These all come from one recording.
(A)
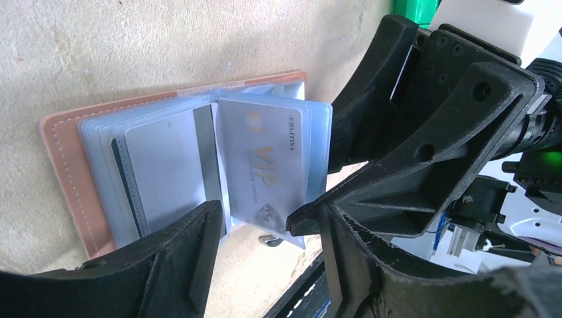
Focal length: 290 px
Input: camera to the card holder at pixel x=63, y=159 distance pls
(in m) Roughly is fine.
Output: 0.12
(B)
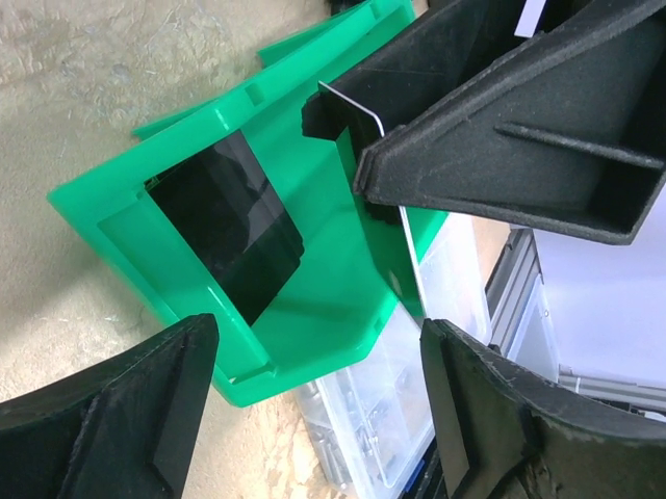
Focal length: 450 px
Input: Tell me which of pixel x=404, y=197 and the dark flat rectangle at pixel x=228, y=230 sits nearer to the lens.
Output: pixel x=404, y=197
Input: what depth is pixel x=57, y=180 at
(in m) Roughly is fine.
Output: 0.18
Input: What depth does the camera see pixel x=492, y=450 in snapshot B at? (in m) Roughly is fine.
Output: 0.08
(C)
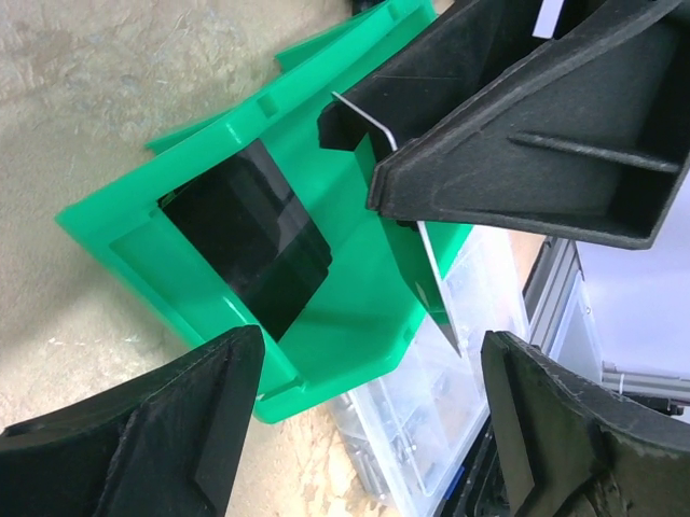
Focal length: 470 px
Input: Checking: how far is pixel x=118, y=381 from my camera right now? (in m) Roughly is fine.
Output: 0.20
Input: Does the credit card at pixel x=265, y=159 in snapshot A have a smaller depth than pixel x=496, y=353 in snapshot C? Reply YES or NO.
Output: NO
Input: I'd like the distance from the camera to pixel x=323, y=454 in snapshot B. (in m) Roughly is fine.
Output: 0.29
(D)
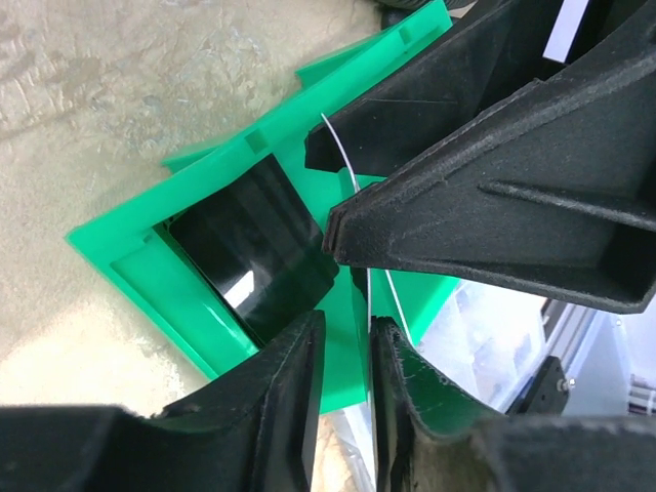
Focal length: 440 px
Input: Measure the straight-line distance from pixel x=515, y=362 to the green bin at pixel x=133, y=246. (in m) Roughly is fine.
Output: 0.29
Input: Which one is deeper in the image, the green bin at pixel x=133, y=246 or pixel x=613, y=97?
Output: green bin at pixel x=133, y=246
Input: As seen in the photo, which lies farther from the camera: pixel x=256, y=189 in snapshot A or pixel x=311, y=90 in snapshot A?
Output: pixel x=311, y=90 in snapshot A
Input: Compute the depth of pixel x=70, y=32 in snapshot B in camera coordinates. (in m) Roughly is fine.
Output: 0.18
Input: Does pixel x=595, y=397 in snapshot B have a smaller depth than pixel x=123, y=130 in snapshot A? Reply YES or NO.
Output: NO
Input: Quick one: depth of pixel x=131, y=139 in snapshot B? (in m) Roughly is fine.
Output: 0.20
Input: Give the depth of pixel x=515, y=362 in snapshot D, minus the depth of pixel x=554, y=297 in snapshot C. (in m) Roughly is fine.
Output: -0.22
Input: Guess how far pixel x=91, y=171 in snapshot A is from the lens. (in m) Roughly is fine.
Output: 0.12
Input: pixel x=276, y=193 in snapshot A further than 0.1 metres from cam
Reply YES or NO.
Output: YES
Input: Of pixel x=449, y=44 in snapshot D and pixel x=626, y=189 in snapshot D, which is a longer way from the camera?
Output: pixel x=449, y=44 in snapshot D
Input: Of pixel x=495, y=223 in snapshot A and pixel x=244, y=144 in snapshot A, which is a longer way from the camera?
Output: pixel x=495, y=223 in snapshot A
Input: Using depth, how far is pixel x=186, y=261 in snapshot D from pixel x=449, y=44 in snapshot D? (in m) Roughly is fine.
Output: 0.12
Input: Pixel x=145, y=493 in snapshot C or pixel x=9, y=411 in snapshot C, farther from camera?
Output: pixel x=9, y=411 in snapshot C
